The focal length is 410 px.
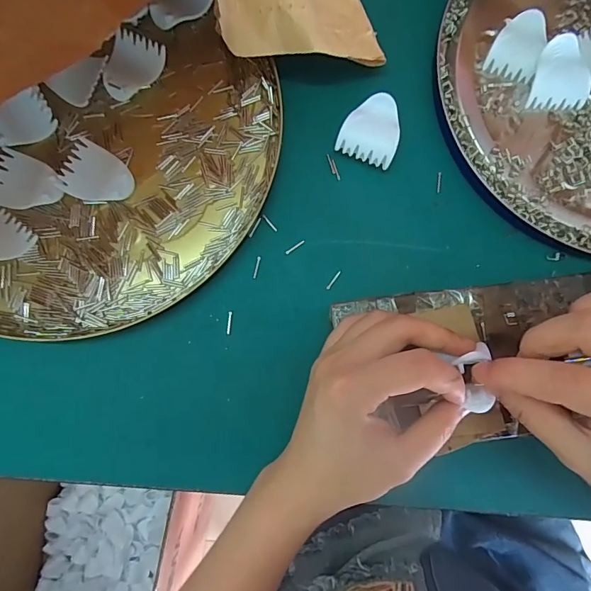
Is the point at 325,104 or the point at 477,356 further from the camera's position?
the point at 325,104

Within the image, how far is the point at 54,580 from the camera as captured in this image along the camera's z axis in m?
0.904

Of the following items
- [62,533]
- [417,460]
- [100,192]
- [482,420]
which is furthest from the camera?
[62,533]

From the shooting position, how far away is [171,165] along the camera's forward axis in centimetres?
29.4

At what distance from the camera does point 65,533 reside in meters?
0.893

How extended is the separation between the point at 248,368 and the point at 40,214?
7.29 inches

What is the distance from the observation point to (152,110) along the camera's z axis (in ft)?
0.990

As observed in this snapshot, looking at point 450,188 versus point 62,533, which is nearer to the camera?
point 450,188

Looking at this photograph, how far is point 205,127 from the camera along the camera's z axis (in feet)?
0.979

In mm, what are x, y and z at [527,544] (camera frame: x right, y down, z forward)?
(215, 231, 379)

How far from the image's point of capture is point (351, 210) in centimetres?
29.0

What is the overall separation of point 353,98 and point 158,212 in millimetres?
162

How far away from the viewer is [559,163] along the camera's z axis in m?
0.285

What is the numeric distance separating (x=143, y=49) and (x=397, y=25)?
0.610 feet

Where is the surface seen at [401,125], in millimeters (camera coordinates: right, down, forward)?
(75, -121, 289)

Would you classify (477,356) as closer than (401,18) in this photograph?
Yes

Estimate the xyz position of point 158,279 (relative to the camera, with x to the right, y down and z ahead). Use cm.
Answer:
(-9.6, -1.1, 28.5)

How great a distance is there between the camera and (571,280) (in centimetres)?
27.5

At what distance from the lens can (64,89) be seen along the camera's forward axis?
0.298 metres

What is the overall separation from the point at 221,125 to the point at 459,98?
0.174 meters

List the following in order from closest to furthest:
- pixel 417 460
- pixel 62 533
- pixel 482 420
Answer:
1. pixel 417 460
2. pixel 482 420
3. pixel 62 533

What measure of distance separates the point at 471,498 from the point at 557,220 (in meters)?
0.197

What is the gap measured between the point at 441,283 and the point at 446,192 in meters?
0.066
